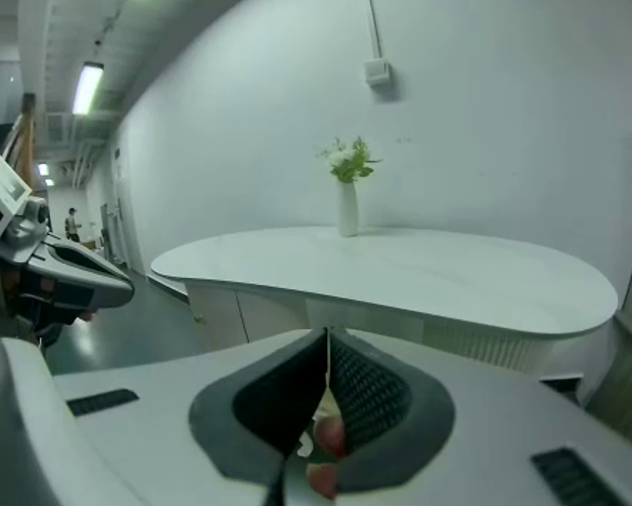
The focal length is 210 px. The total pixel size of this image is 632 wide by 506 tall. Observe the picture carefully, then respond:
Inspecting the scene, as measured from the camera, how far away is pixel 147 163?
1676 mm

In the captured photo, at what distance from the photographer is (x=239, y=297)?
1.814 feet

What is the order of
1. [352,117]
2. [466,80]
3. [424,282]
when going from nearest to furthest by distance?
[424,282] < [466,80] < [352,117]

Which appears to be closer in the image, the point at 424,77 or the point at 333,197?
the point at 424,77

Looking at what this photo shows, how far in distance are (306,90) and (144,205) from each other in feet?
7.042

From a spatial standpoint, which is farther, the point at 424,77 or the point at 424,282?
the point at 424,77

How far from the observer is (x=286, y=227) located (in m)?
0.984

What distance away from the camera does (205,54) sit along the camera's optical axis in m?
0.947

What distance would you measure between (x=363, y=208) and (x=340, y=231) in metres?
0.163

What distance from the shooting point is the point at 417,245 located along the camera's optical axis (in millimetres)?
505

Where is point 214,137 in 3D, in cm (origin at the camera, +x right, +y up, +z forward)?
(-60.3, 64.6, 107.9)

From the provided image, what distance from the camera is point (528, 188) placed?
460 millimetres

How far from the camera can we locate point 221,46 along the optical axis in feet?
2.851

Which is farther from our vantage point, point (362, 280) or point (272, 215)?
point (272, 215)

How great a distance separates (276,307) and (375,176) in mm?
539

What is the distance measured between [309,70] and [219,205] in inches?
34.52

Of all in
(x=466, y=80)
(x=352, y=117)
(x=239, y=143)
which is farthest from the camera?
(x=239, y=143)

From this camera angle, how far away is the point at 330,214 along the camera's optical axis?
844mm

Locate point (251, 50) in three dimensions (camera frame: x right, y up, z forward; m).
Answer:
(-0.354, 0.998, 0.786)

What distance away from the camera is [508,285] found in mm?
260

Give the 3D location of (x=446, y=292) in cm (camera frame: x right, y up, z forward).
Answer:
(18.6, -6.3, 28.1)

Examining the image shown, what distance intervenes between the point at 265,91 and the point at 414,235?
35.62 inches

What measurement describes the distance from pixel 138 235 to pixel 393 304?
302.3 cm
